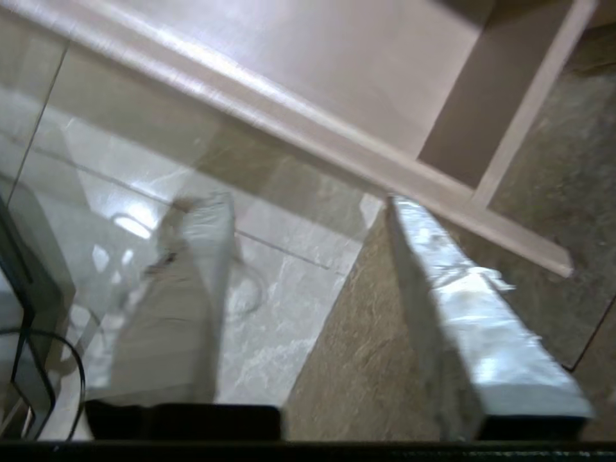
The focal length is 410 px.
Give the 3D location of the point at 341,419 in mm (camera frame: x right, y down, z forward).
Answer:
(48, 269, 597)

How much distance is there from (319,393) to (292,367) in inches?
3.09

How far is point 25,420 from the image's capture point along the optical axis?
0.48 m

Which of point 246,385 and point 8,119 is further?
point 246,385

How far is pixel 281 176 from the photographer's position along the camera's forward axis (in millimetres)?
643

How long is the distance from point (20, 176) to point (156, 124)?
0.20 meters

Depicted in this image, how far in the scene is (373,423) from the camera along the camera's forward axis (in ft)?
1.78

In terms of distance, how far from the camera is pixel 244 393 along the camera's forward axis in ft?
2.34

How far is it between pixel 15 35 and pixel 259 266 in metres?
0.45

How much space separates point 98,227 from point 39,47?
24.6cm

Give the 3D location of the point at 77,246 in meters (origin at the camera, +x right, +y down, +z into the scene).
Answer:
(-0.337, 0.023, 0.587)

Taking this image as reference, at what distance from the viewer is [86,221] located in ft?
1.91

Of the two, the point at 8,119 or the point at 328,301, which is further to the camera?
the point at 328,301

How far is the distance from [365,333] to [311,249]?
0.16 metres

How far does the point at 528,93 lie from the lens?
0.41 m

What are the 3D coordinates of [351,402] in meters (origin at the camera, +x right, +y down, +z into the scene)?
(0.061, 0.243, 0.595)

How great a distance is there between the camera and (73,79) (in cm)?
52.5

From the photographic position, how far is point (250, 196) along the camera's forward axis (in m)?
0.64

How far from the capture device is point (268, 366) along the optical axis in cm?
71.3
